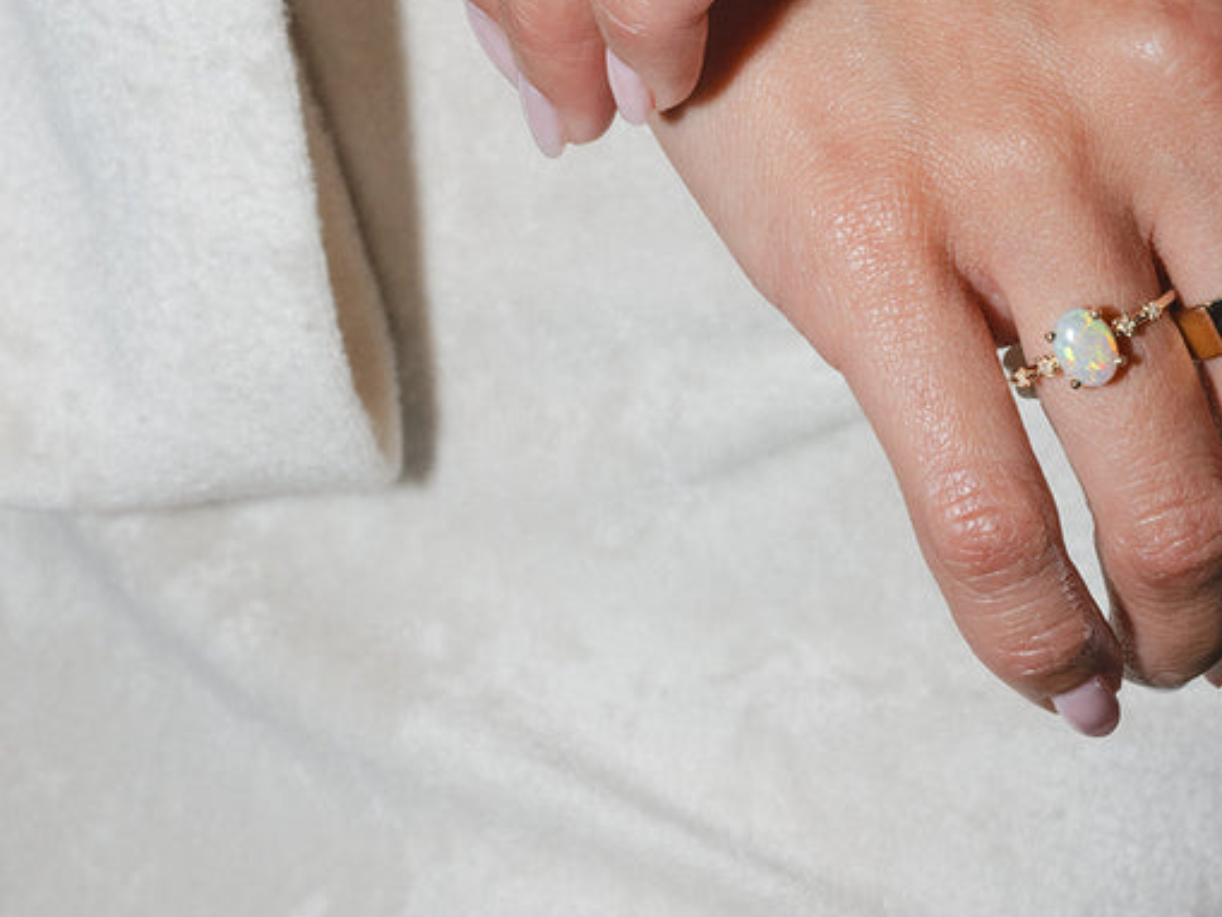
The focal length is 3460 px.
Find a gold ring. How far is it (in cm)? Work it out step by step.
Location: (1086, 346)
Edges: (1009, 385), (1172, 303)
Apparent span = sqrt((1172 - 1009)**2 + (385 - 303)**2) = 182 px
Physical span ~ 1.9 cm
Distance from the camera = focal length * physical span / apparent span = 3460 * 1.9 / 182 = 36.1 cm
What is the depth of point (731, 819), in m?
0.478
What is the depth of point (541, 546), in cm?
49.7
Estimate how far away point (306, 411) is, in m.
0.463
